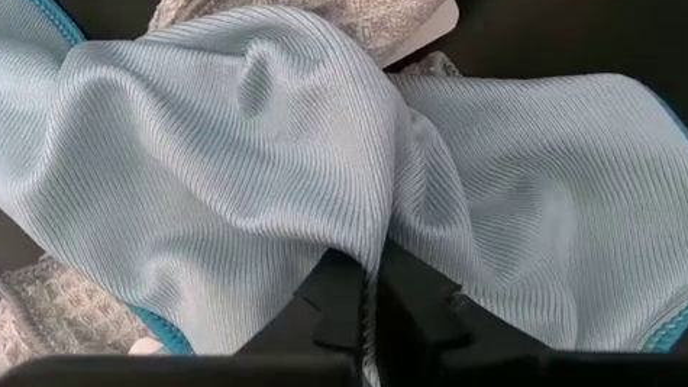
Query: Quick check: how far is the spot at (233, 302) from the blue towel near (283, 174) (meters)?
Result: roughly 0.033 meters
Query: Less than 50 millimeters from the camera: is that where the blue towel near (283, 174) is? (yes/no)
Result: No.
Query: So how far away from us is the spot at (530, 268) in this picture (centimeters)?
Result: I'd estimate 12.4 centimeters.
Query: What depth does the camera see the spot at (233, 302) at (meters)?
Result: Its depth is about 0.113 meters.
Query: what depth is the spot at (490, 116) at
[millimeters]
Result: About 131 millimeters from the camera.
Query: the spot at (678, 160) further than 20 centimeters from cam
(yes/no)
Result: No.
